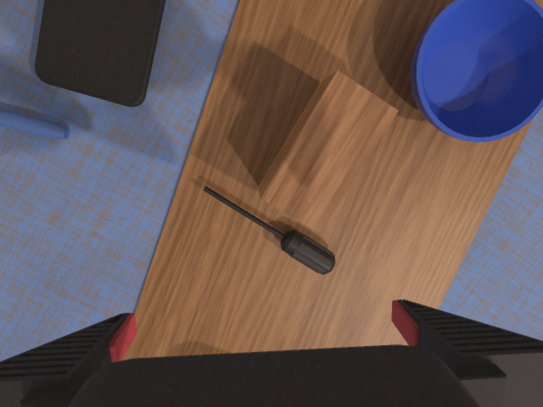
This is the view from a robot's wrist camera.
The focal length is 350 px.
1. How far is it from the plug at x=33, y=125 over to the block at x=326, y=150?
approx. 18.9 cm
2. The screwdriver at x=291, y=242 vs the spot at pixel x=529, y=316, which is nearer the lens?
the screwdriver at x=291, y=242
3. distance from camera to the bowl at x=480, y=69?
approx. 24.4 cm
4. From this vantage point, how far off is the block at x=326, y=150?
approx. 20.4 cm
